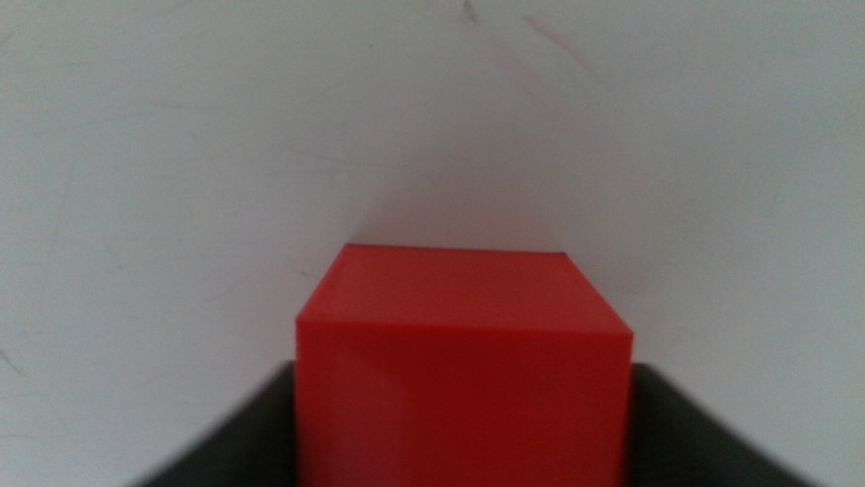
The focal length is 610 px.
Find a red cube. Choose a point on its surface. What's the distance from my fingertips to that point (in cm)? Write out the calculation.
Where the fingertips would meet: pixel (466, 405), depth ≈ 11.9 cm
Red cube: pixel (464, 364), depth ≈ 9.8 cm
Forward = object depth − fingertip depth = 9.8 − 11.9 = -2.1 cm
Right of the fingertips ≈ -0.2 cm
Down from the fingertips ≈ -1.2 cm
Distance = √(forward² + right² + down²) = √((-2.1)² + (-0.2)² + (-1.2)²) = 2.4 cm
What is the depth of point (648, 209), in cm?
14.8
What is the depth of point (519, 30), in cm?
14.0
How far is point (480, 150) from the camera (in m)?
0.145
